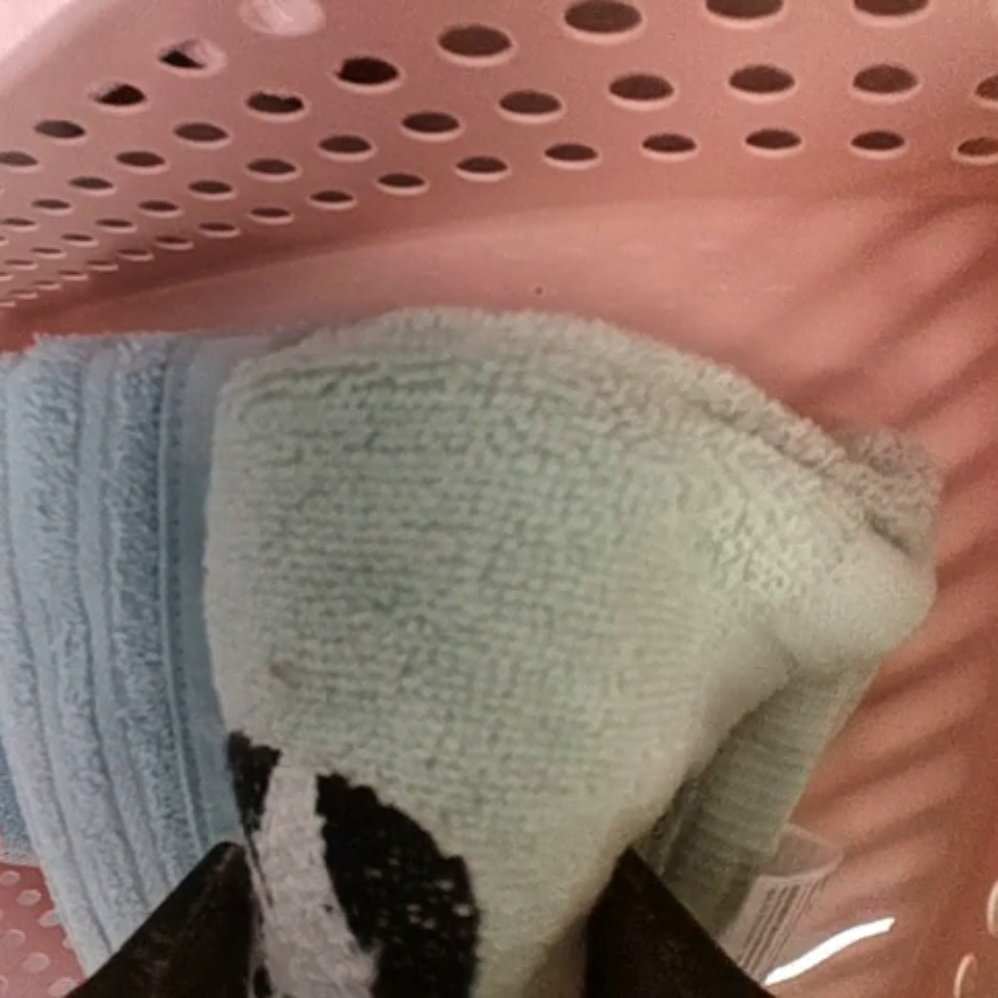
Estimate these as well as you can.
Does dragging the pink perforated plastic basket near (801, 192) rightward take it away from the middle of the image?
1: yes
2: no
1
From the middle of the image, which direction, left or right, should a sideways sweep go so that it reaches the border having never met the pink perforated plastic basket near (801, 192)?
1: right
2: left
2
